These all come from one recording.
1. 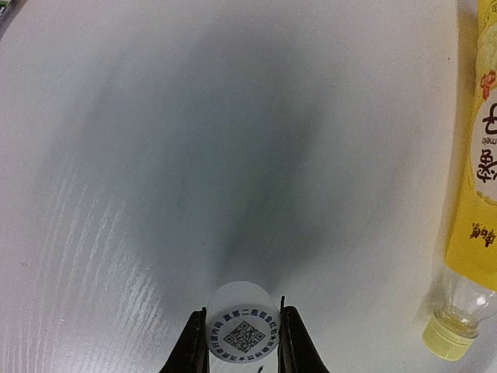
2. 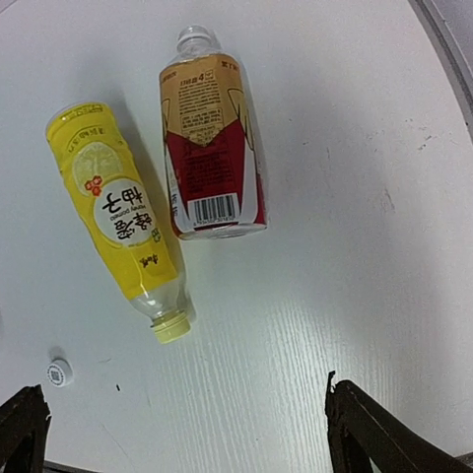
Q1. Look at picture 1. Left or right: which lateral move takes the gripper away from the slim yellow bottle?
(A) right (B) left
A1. (B) left

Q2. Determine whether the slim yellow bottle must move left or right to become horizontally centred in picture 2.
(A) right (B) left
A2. (A) right

